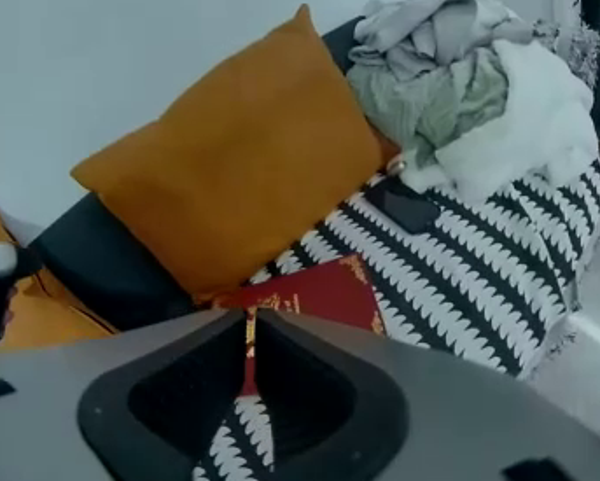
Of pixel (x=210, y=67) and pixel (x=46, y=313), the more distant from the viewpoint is pixel (x=210, y=67).
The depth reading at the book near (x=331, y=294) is 39.8 centimeters.
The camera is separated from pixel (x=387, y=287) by 42.7 centimeters.
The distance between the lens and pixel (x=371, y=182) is 57.2 centimeters.
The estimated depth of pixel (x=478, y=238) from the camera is 41.3 centimeters.
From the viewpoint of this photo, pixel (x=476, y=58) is 39.5 centimeters away.
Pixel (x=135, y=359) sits 6.3 centimeters from the camera.
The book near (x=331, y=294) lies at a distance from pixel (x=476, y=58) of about 50.8 centimeters.
